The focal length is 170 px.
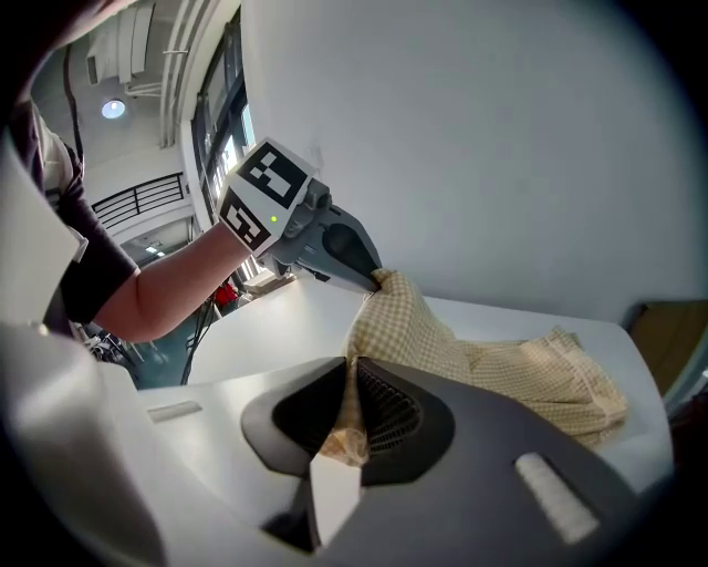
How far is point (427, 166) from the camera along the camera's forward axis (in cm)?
36.5

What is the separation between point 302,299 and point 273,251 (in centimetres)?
48.7

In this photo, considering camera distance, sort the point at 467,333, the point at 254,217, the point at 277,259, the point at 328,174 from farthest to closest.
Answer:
1. the point at 328,174
2. the point at 467,333
3. the point at 277,259
4. the point at 254,217

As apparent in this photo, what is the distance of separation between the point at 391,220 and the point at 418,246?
11.5 centimetres

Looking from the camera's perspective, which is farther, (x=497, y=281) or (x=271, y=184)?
(x=497, y=281)

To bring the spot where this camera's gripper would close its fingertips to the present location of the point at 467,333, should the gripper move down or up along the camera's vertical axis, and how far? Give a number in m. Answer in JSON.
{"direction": "down", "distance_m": 0.048}

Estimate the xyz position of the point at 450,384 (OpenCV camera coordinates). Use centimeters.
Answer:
(4.4, 4.9, 6.4)

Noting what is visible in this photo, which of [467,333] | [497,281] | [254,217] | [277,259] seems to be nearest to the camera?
[254,217]

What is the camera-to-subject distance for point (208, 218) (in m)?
2.742

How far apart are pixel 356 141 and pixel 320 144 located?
0.539 feet

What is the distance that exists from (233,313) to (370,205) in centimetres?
71.6

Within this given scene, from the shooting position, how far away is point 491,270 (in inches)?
14.84

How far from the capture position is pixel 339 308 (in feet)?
1.575

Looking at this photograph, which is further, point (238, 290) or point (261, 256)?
point (238, 290)

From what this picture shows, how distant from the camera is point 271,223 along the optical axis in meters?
0.123

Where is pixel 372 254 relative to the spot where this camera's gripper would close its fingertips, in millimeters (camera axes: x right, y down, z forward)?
(28, -84, 100)

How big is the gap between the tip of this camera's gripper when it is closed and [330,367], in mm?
16

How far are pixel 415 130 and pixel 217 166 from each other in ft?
9.851

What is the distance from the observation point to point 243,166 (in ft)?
0.344

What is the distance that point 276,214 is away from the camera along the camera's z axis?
12.5 centimetres

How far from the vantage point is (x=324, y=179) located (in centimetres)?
56.9

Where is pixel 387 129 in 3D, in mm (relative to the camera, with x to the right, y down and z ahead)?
(89, -417, 368)

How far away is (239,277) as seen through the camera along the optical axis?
8.852ft

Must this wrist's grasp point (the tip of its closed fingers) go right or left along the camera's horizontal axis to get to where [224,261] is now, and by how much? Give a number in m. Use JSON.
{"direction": "left", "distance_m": 0.145}

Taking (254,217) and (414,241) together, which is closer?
(254,217)

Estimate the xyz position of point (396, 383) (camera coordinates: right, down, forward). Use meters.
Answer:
(0.020, 0.051, 0.072)

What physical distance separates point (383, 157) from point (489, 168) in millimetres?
282
